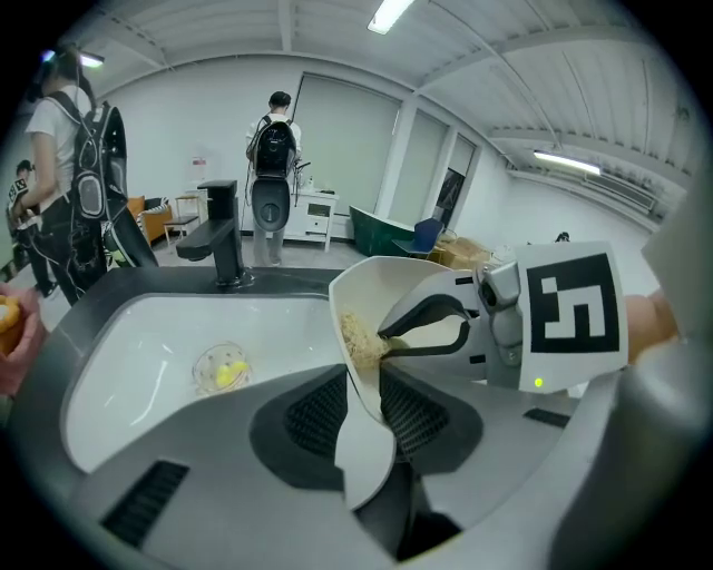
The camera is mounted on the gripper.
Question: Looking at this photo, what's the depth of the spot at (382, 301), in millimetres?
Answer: approx. 275 mm

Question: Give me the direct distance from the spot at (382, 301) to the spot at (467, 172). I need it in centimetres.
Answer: approx. 429.0 cm

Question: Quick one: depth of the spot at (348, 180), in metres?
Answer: approx. 2.499 m

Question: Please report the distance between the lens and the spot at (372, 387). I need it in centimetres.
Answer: approx. 15.4 cm

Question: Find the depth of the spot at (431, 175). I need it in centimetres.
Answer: approx. 279.2 cm

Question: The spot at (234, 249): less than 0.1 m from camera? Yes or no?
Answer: no

